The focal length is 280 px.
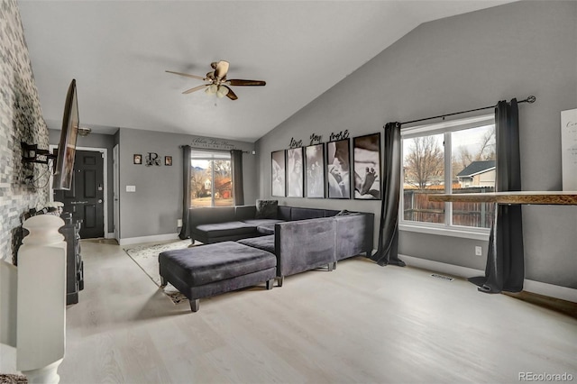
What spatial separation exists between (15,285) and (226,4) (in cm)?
326

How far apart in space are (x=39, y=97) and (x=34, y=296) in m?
5.06

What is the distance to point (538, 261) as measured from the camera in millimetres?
2957

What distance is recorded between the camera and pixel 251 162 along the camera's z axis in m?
7.35

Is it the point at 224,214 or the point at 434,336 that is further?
the point at 224,214

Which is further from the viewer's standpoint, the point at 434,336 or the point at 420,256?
the point at 420,256

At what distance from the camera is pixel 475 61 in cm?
338

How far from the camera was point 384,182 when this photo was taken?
421 centimetres

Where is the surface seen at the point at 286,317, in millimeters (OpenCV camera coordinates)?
(-19, 1083, 2424)

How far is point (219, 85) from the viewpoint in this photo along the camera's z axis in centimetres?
371

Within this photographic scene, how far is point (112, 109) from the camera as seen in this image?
4.87 meters

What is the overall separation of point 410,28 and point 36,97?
5.23m

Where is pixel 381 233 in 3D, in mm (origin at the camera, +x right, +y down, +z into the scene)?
(1389, 611, 4191)

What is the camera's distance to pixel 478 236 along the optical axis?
3.38 m

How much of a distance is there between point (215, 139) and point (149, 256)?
3.25m

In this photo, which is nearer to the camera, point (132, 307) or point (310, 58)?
point (132, 307)

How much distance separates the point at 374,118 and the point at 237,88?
7.63 feet

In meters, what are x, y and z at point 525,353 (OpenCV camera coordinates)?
(1.60, 1.09, 1.90)

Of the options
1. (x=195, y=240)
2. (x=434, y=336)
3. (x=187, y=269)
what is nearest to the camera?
(x=434, y=336)

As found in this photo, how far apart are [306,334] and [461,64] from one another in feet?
11.8

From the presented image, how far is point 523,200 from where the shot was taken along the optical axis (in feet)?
5.85

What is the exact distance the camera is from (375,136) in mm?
4422

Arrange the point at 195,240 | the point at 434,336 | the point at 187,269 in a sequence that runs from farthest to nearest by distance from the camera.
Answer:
the point at 195,240 > the point at 187,269 > the point at 434,336
